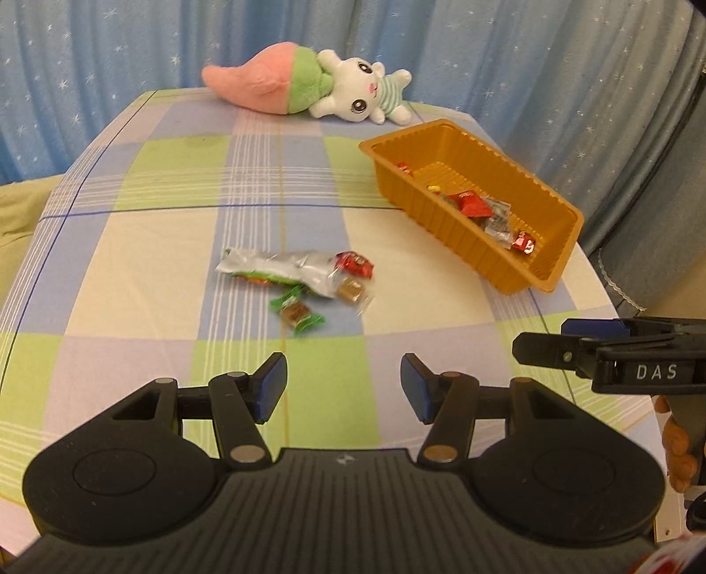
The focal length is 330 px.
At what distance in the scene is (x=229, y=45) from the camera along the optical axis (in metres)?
0.591

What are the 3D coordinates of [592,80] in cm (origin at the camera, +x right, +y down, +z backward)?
(78.7, -63.6, -67.5)

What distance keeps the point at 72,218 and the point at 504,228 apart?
569mm

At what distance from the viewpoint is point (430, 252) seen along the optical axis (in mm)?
374

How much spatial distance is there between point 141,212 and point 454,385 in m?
0.392

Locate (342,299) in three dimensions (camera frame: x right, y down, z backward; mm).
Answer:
(-2, 18, -308)

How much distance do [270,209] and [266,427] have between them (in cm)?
24.5

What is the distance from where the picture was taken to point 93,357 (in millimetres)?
228

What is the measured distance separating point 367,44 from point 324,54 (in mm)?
237

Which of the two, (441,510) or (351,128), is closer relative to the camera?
(441,510)

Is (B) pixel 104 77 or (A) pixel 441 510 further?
(B) pixel 104 77

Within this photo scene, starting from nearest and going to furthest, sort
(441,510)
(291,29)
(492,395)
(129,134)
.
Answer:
(441,510) → (492,395) → (129,134) → (291,29)

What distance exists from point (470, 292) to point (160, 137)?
51.9 cm

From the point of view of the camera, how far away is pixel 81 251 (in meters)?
0.291

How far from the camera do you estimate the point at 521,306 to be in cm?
34.7

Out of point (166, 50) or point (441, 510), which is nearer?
point (441, 510)

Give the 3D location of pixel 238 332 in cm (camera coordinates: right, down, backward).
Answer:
(-9.3, 4.5, -27.5)

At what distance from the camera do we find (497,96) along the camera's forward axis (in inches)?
30.94

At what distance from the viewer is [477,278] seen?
36.1 cm

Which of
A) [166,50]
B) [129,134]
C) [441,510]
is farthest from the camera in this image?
[166,50]

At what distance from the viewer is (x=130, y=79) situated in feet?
1.889

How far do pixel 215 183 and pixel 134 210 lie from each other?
4.36 inches

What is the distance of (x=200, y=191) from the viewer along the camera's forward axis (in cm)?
37.8
